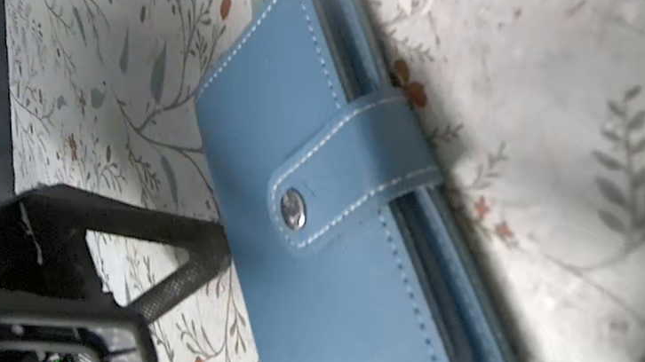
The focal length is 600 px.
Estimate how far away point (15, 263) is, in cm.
20.5
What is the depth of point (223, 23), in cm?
21.0
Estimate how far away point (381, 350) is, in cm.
12.9
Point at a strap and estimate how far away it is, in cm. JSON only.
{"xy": [368, 158], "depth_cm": 12.6}
